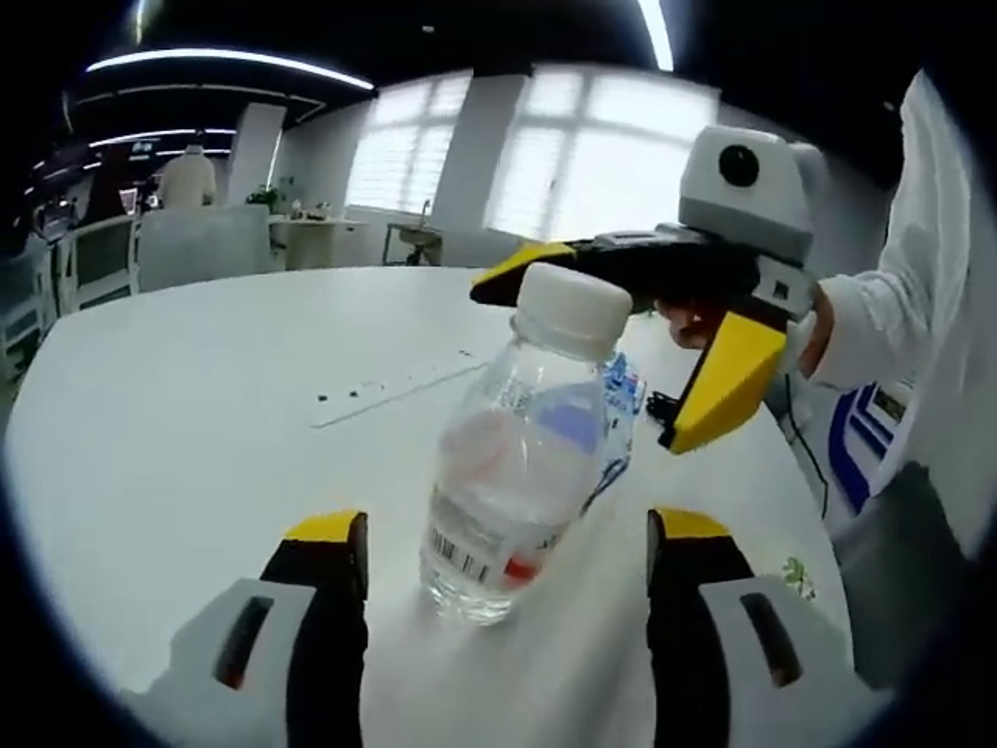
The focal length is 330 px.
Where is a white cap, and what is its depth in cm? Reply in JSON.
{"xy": [572, 307], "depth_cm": 8.1}
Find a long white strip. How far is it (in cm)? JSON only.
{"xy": [390, 387], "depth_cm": 34.2}
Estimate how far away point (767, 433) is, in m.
0.513
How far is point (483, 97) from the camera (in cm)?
241.0
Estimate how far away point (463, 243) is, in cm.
290.1
